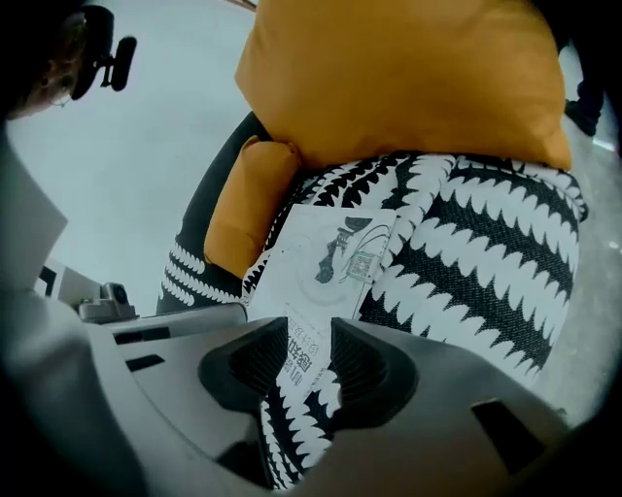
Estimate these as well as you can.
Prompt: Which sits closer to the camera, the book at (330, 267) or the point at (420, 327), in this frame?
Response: point at (420, 327)

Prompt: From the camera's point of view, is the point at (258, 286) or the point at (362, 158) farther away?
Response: point at (258, 286)

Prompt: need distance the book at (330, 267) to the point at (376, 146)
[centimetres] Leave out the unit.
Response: 16.9

